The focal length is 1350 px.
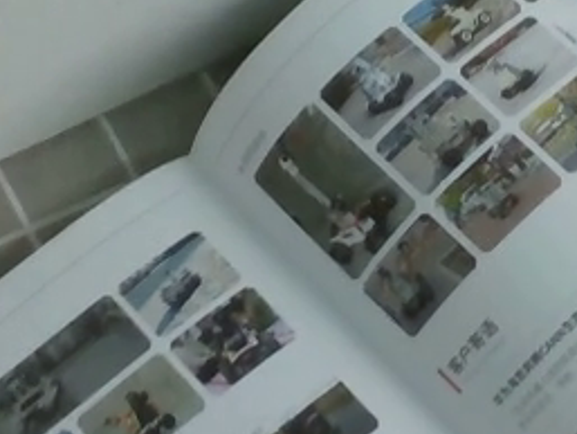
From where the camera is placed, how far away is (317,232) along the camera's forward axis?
0.543m

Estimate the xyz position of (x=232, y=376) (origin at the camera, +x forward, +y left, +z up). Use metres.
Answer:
(0.523, 0.022, -0.062)

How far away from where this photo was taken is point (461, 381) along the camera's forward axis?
0.511m

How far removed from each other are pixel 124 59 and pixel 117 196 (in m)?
0.057

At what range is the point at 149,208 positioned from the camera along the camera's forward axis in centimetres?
56.4

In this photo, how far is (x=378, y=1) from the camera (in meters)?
0.552

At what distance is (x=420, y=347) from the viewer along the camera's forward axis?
1.705ft

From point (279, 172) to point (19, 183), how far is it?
0.384 ft

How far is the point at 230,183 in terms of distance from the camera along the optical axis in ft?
1.858

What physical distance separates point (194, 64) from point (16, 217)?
0.101m

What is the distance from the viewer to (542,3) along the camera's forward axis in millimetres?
550

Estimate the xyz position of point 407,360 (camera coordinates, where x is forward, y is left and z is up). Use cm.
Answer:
(52.2, -4.6, -5.6)

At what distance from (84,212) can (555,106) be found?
19.9 centimetres

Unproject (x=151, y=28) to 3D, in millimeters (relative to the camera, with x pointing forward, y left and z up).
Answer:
(547, 55, 76)

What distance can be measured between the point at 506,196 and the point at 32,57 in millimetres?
188

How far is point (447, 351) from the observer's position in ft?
1.688

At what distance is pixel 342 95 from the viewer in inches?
21.44
